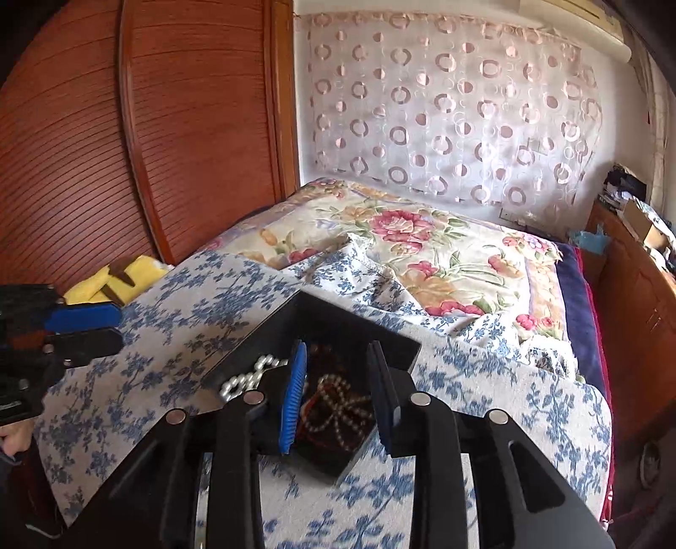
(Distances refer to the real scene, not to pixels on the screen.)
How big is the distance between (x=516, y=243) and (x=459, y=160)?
94.7cm

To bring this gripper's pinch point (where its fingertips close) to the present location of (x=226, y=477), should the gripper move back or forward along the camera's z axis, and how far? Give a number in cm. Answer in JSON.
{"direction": "back", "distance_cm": 8.3}

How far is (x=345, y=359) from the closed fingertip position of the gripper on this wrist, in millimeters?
119

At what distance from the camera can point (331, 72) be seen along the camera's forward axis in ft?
5.066

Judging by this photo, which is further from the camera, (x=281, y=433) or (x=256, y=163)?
(x=256, y=163)

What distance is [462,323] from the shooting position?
547 millimetres

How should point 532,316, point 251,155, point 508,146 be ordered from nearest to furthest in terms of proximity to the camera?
point 532,316 → point 251,155 → point 508,146

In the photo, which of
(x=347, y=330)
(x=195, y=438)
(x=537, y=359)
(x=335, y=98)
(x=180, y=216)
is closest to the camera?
(x=195, y=438)

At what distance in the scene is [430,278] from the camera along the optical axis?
0.782m

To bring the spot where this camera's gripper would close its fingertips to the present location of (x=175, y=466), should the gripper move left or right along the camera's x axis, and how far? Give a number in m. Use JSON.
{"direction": "left", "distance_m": 0.045}

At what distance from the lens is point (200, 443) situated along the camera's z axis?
60 mm

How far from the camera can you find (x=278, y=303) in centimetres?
32.2

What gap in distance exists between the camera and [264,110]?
99.3cm

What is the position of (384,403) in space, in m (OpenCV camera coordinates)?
(0.016, 0.039, 0.079)

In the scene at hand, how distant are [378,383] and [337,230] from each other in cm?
98.3

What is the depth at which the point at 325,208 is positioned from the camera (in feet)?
3.803

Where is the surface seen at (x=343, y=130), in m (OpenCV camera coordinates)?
(0.055, -1.241, 1.834)

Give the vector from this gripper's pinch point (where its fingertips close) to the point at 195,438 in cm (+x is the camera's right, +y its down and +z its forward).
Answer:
(-4.5, 1.1, -6.8)

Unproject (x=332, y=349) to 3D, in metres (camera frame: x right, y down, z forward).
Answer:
(-0.004, 0.063, 0.250)

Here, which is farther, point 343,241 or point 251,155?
point 251,155

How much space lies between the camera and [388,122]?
164.2cm

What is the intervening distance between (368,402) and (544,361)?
591mm

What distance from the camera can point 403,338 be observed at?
0.205 m

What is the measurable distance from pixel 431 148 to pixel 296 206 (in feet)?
3.901

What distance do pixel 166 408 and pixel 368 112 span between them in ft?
6.835

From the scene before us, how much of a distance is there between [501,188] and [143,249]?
212.8 centimetres

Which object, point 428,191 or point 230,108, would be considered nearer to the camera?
point 230,108
